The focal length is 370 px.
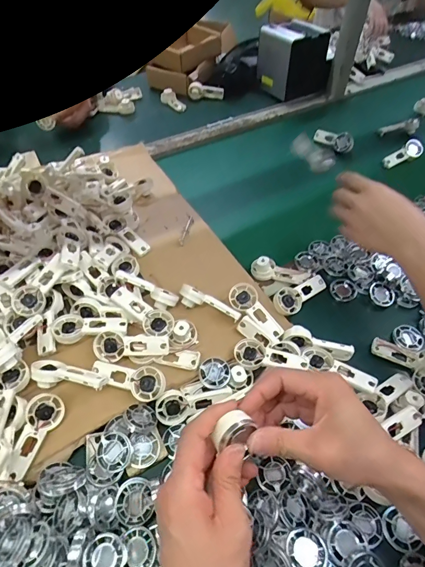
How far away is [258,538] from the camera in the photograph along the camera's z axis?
35.5 cm

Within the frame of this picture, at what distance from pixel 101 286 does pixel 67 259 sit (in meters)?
0.06

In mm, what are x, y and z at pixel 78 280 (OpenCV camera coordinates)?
(-186, -5, 509)

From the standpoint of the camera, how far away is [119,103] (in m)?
0.93

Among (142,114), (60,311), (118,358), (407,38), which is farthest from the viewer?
(407,38)

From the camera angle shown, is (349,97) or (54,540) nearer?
(54,540)

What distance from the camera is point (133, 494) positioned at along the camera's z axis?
37.4 cm

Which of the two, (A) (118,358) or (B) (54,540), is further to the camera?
(A) (118,358)

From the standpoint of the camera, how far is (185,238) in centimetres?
62.7

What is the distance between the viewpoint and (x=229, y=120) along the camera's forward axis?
2.914ft

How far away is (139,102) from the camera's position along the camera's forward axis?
0.96 m

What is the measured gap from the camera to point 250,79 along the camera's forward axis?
0.99 meters

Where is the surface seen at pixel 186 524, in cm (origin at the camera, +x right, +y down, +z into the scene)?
(-1.9, 17.1, 26.1)

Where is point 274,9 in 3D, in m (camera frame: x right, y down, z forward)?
(0.360, -1.596, 2.141)

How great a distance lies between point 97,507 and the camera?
0.37 m

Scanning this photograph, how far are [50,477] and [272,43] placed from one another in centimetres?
96.3

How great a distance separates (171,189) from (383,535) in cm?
61.1

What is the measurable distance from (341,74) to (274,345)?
0.77m

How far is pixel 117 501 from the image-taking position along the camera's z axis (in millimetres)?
370

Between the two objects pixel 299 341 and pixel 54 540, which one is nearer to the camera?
pixel 54 540

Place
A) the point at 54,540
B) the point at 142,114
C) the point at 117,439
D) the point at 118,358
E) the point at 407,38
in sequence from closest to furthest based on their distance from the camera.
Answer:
the point at 54,540 < the point at 117,439 < the point at 118,358 < the point at 142,114 < the point at 407,38

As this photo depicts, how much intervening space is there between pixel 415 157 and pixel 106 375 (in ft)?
2.52

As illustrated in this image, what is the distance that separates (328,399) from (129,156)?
640mm
